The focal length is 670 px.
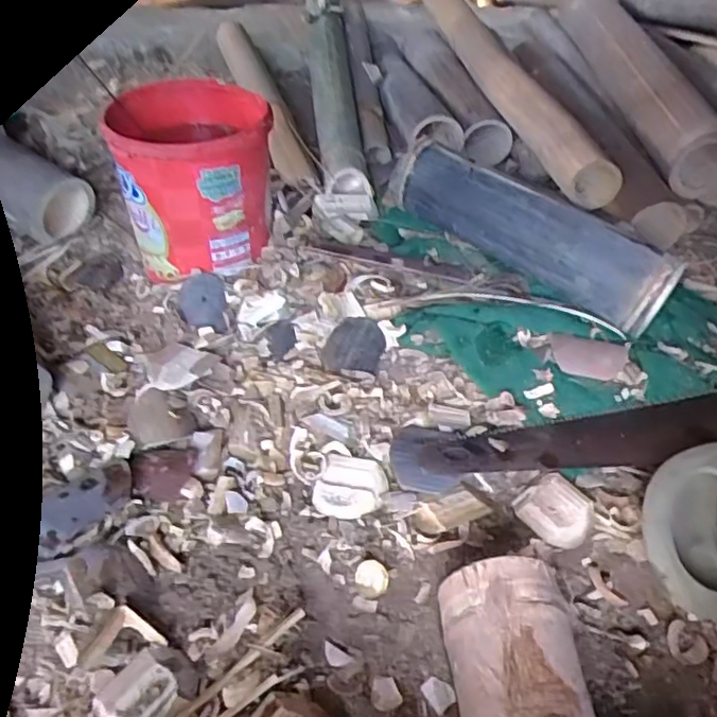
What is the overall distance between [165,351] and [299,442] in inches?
5.75

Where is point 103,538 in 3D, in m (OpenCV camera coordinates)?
(-0.168, 0.118, 0.443)

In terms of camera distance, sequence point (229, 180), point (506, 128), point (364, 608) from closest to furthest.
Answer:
1. point (364, 608)
2. point (229, 180)
3. point (506, 128)

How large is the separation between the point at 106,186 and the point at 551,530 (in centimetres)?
58.4

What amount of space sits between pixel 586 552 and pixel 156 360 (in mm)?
356

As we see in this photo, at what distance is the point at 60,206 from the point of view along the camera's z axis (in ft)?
2.194

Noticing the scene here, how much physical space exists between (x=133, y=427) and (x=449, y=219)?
1.148 ft

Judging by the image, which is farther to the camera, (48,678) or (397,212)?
(397,212)

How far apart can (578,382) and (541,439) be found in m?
0.078

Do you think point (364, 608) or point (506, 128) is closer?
point (364, 608)

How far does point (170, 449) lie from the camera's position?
0.493 m

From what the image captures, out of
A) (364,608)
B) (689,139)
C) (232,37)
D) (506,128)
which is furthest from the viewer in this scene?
(232,37)

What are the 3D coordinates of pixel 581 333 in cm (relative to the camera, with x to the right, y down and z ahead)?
(19.3, -2.2, 58.1)

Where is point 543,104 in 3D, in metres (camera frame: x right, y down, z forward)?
(0.194, -0.267, 0.707)

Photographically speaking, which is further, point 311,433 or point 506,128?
point 506,128

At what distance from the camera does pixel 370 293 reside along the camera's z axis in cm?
58.6

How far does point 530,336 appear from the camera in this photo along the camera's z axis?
1.877 feet

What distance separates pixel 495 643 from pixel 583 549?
4.60 inches

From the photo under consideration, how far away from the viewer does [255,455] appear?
0.496 m

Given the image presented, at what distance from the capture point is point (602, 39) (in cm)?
95.5

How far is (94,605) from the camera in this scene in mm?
401

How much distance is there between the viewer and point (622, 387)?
54.1 centimetres

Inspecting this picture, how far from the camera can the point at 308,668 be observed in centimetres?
38.8
